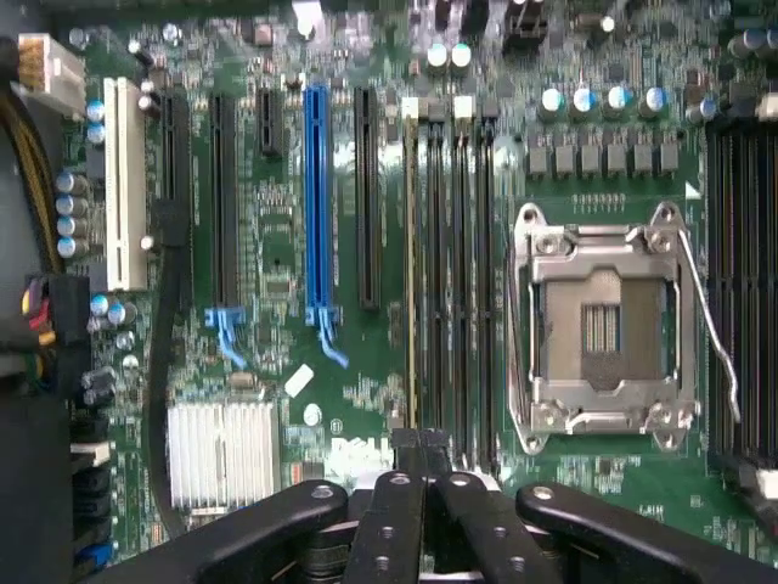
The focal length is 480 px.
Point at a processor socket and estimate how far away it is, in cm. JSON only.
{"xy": [603, 335], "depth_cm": 19.7}
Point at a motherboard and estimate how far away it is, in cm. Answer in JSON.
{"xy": [439, 207], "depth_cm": 20.0}
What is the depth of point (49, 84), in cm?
18.6
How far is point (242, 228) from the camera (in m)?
0.207
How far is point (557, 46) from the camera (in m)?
0.199
